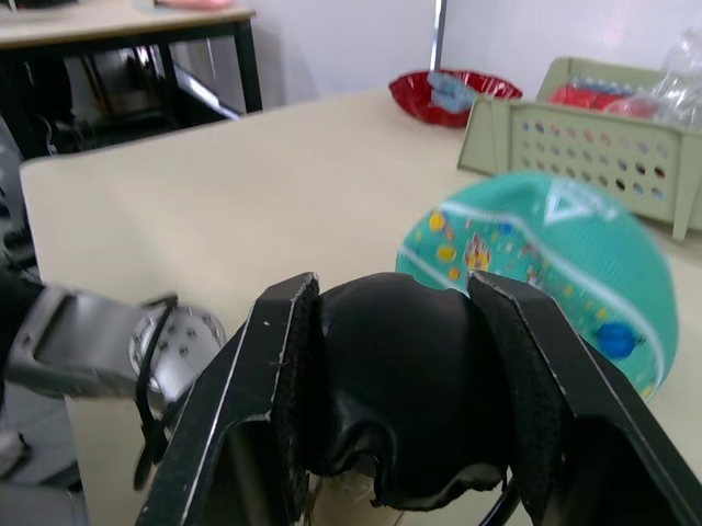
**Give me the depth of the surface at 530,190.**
24.4 centimetres

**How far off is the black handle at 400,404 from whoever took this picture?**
6.8 centimetres

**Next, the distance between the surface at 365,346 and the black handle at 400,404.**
1.1 centimetres

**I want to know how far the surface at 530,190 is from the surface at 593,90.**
43.6 centimetres

